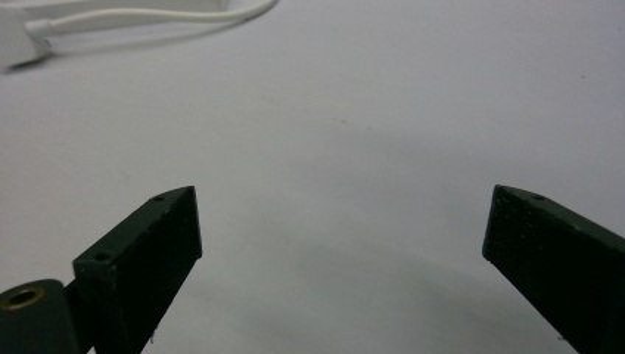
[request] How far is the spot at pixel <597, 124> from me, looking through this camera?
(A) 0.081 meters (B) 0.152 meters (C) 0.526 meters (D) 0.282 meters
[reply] (B)
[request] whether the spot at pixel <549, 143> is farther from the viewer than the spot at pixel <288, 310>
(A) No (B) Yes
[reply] (B)
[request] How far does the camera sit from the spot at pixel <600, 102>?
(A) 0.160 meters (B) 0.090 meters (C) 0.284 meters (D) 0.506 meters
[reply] (A)
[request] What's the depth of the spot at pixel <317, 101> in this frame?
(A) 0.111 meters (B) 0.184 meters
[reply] (B)
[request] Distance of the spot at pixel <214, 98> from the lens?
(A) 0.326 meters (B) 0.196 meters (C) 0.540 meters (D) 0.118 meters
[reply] (B)
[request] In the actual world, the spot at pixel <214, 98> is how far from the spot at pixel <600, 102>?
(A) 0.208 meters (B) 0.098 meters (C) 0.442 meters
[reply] (A)
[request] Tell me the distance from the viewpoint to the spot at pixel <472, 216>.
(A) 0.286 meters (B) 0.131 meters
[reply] (B)
